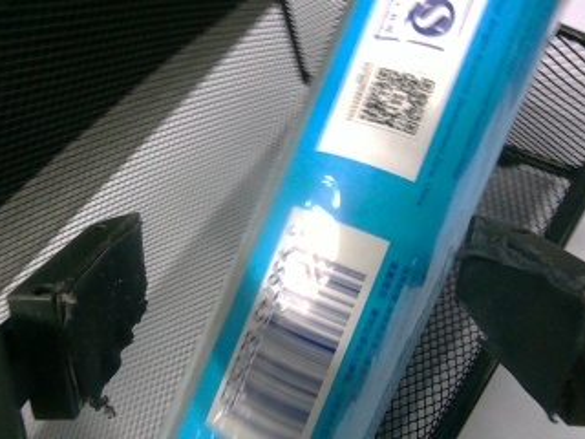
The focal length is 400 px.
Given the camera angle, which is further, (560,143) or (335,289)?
(560,143)

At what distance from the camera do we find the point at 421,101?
9.9 cm

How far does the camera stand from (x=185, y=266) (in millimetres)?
239

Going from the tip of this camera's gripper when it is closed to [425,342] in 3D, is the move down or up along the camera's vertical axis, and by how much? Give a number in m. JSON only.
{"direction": "down", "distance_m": 0.051}

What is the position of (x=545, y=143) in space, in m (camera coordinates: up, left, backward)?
(0.036, -0.118, -0.196)

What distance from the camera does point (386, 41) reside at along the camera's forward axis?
103 millimetres

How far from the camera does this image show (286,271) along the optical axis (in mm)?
100

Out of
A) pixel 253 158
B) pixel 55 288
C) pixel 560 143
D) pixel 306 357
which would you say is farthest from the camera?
pixel 253 158

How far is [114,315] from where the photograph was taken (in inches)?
3.01

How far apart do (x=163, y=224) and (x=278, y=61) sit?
137 mm

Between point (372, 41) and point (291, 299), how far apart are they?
0.07 meters

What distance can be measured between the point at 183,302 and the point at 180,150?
0.11 meters

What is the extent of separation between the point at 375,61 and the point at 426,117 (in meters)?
0.02

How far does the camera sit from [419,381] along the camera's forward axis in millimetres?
183

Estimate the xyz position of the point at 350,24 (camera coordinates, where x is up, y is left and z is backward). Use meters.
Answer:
(0.054, -0.016, -0.111)

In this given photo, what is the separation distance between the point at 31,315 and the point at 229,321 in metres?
0.05

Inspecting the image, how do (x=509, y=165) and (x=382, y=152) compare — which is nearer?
(x=382, y=152)

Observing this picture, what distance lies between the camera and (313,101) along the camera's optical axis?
4.38 inches

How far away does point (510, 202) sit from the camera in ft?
0.68

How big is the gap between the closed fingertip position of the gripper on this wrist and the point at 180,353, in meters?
0.14

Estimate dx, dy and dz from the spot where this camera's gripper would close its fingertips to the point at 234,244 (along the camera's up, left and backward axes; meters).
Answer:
(-0.008, 0.035, -0.125)

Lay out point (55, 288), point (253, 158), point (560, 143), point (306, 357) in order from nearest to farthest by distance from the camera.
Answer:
point (55, 288) < point (306, 357) < point (560, 143) < point (253, 158)

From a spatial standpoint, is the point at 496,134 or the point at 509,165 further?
the point at 509,165

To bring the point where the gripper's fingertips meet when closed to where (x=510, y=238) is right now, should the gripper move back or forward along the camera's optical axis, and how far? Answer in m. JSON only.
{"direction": "back", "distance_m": 0.032}

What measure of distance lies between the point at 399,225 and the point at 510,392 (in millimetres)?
125

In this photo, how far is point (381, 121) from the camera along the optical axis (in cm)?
10.0

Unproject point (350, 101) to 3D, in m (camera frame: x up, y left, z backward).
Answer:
(0.030, -0.014, -0.103)
